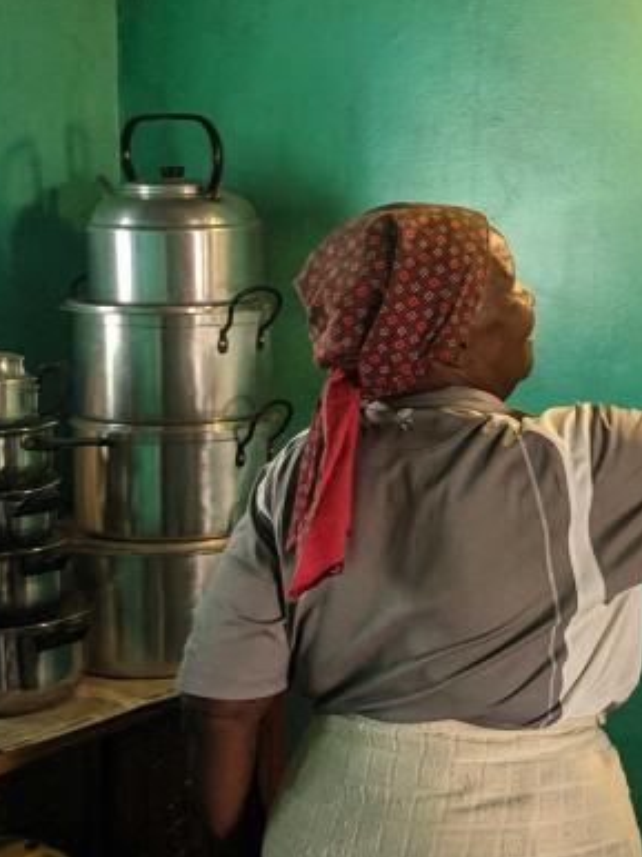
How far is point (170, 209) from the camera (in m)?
2.123
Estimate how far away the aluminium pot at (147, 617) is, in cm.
214.3
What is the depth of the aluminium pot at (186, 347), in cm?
213.1
